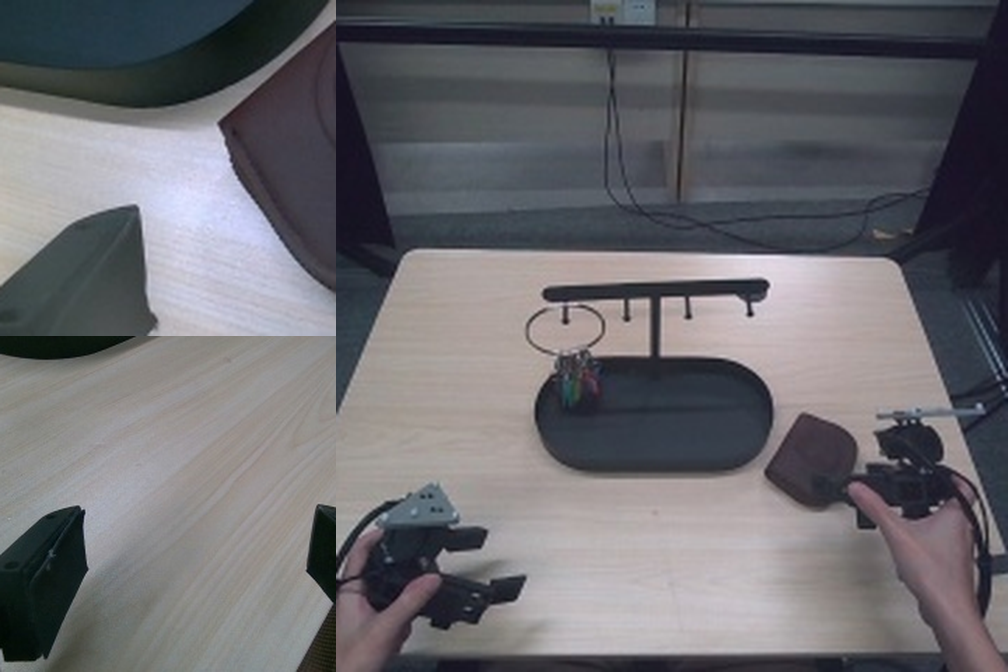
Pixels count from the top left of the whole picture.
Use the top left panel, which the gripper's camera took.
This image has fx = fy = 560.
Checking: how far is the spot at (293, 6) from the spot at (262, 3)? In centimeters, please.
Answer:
Somewhere around 1.4 cm.
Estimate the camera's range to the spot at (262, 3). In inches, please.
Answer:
It's roughly 6.9 in from the lens.
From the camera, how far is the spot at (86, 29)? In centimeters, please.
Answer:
Depth: 24.9 cm.
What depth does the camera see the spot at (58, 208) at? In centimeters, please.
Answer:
22.4 cm.
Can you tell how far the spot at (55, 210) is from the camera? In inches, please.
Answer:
About 8.8 in from the camera.
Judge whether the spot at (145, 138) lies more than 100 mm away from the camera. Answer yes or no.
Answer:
yes
